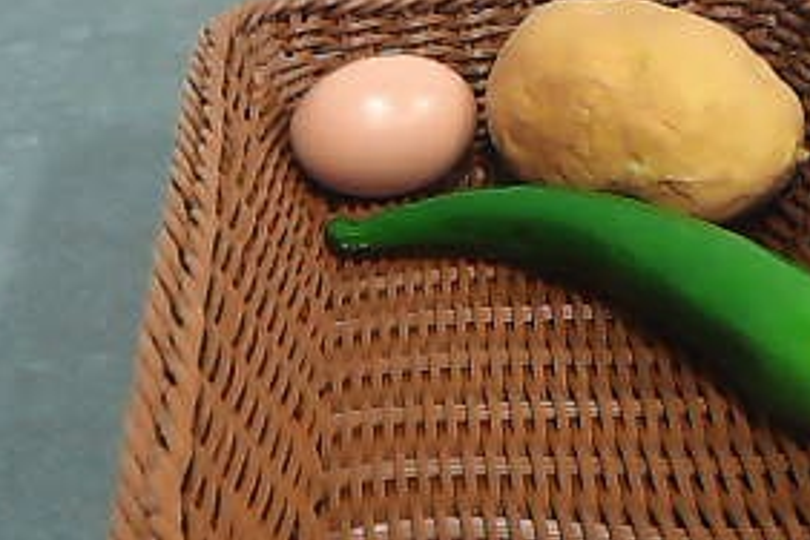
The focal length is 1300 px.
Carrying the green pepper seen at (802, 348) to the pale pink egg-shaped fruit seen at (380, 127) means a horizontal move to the left in the frame.
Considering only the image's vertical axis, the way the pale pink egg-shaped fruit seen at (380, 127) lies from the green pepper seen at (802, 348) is up.
